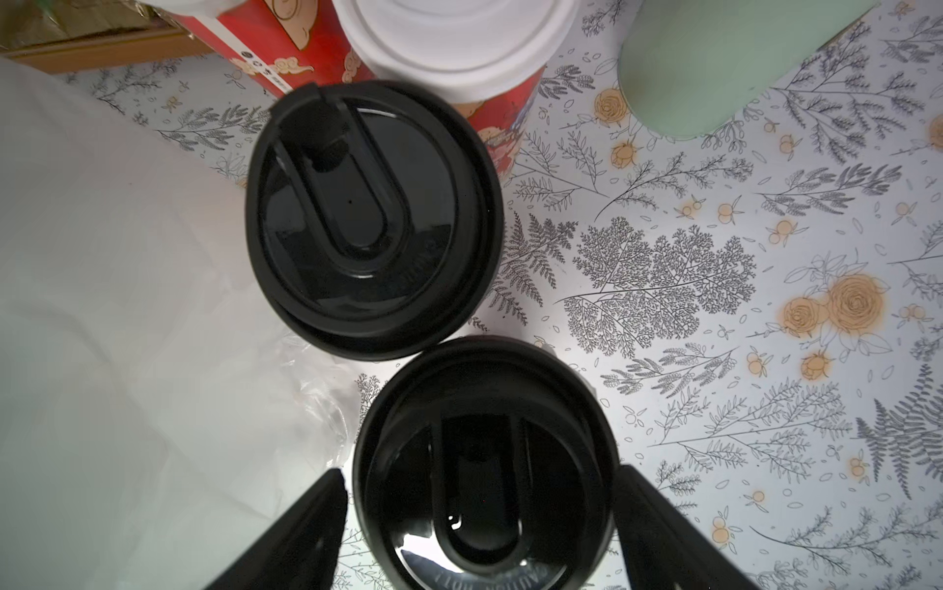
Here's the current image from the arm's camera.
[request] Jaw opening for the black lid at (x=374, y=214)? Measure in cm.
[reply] 8.1 cm
